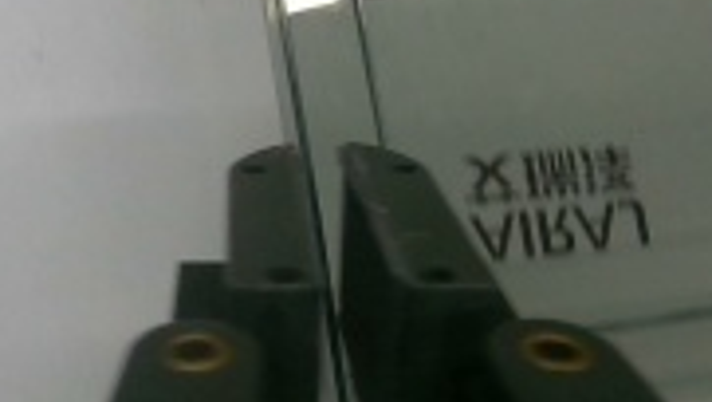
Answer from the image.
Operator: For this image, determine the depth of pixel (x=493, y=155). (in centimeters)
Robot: Close to 16.4 cm.
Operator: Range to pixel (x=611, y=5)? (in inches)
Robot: It's about 7.2 in away.
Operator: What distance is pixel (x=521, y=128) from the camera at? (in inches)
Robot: It's 6.6 in away.
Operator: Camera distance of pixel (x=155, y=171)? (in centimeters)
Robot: 15.1 cm, roughly.
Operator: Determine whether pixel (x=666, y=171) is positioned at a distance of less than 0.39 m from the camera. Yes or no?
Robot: Yes
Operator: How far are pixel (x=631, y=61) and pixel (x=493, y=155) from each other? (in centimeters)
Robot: ~3.8 cm
